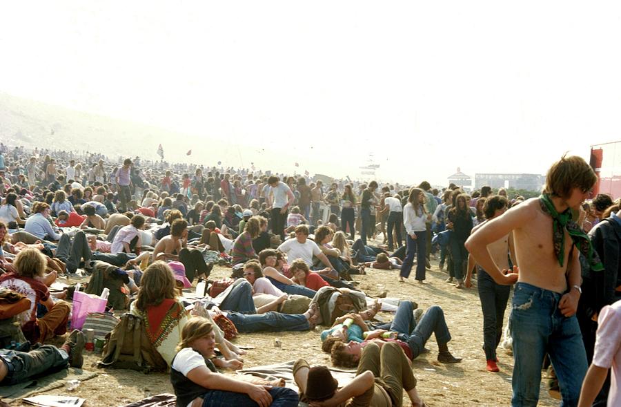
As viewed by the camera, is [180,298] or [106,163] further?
[106,163]

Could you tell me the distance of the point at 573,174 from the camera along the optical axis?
3656mm

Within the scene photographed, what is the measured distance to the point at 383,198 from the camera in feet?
65.9

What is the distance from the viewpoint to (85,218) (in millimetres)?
15797

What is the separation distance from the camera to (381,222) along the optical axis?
21.5m

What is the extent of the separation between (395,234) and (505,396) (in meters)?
14.2

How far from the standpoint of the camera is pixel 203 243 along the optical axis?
14.9 meters

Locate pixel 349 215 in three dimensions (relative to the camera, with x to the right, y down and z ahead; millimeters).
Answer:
(1048, 334, 18938)

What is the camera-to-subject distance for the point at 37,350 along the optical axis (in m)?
5.88

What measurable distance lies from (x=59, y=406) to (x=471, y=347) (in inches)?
189

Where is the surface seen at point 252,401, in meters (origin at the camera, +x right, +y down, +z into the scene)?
(-0.38, 1.29, 4.59)

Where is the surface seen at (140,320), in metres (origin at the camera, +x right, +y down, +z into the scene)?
(-1.55, 1.07, 6.40)

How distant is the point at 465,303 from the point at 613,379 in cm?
878

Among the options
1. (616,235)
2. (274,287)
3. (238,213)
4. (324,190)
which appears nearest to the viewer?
(616,235)

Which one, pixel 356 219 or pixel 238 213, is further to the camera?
pixel 356 219

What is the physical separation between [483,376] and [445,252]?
8966 mm

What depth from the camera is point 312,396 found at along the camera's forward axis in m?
4.70

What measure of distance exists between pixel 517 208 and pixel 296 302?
5436mm

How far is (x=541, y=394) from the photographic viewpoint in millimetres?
6336

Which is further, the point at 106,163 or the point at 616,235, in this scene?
the point at 106,163

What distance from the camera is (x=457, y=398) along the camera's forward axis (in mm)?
6098

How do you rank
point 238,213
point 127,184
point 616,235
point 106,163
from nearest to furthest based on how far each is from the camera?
point 616,235
point 238,213
point 127,184
point 106,163

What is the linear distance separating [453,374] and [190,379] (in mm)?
3210
